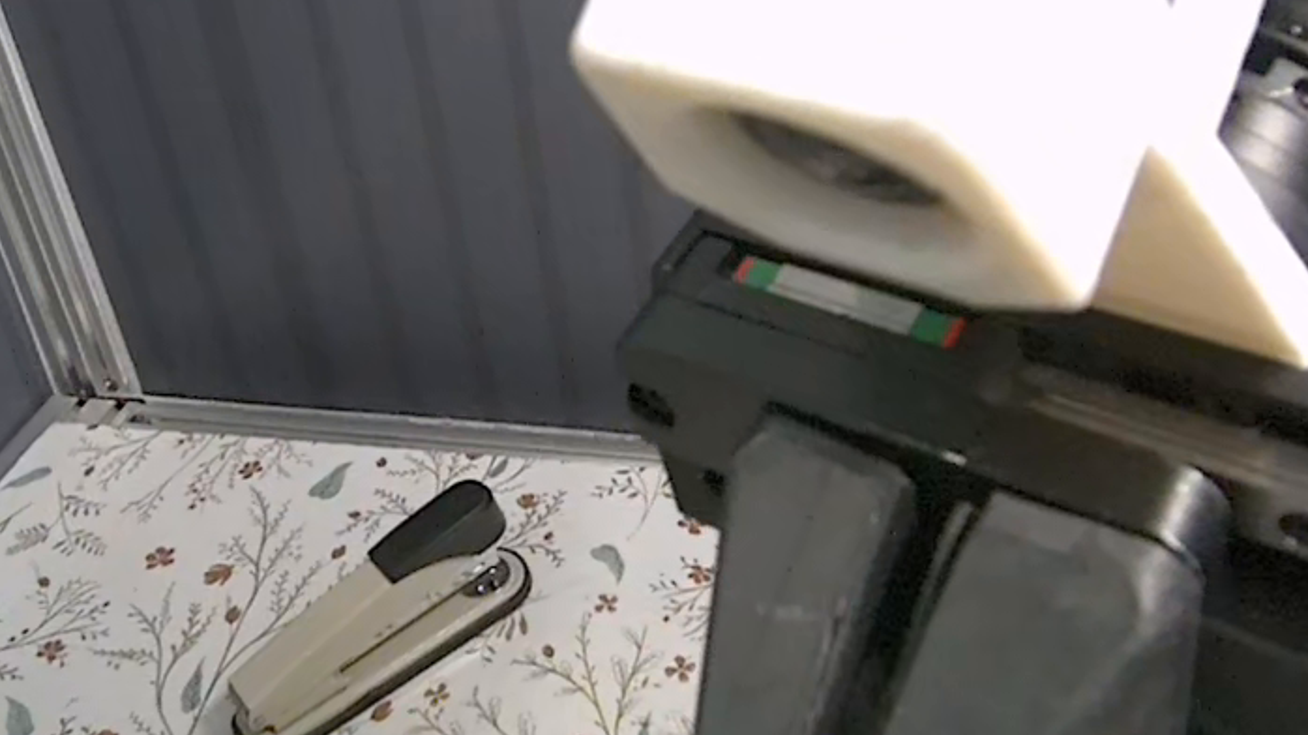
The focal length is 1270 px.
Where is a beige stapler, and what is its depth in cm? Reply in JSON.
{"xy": [368, 647], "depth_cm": 59.1}
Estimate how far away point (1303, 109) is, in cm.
16.3
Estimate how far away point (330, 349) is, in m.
0.83
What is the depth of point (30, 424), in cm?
82.5
